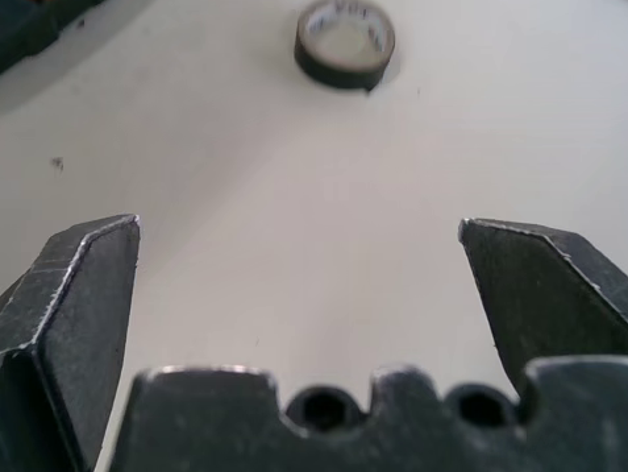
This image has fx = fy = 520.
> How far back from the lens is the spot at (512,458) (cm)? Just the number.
4.9
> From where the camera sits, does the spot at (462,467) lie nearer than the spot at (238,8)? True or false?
True.
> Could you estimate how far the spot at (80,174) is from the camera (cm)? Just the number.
22.8
